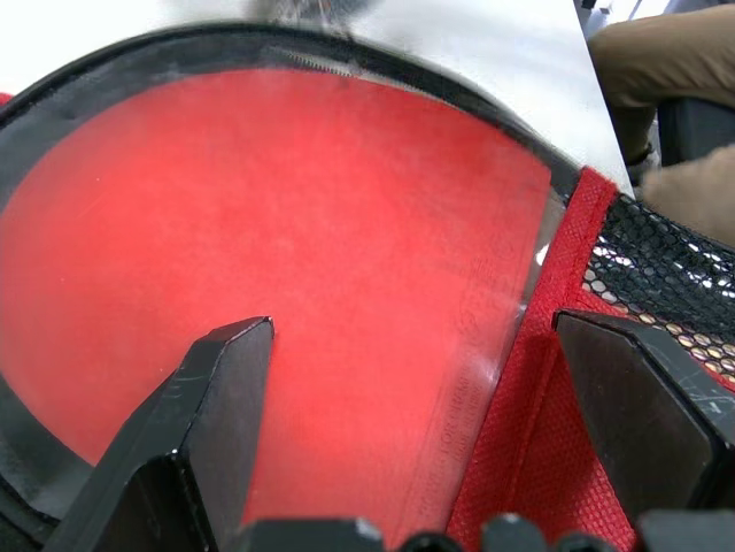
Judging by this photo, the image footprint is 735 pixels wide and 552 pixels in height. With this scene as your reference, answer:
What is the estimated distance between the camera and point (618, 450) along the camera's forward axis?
0.077 meters

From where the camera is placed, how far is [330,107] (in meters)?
0.147

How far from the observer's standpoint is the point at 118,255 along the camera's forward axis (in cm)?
11.2

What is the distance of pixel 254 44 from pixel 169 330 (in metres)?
0.108

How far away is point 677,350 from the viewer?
0.073 metres

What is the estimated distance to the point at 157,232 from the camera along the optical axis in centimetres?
11.6

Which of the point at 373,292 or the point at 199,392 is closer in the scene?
the point at 199,392

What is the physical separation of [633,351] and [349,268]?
0.068 m

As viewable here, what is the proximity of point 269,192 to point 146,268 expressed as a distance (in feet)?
0.125

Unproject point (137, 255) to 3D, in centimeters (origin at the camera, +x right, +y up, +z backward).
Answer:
(-5.8, 0.6, -11.3)

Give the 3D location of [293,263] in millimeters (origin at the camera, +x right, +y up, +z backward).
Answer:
(-19, 4, -118)

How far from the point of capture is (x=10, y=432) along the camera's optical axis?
85mm

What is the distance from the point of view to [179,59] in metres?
0.144

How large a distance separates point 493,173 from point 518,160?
0.011 meters

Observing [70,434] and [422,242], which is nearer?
[70,434]

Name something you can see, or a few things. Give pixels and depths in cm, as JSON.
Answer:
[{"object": "paddle", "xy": [288, 265], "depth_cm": 11.7}]

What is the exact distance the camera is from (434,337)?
11.0 centimetres

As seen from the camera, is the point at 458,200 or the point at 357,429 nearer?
the point at 357,429
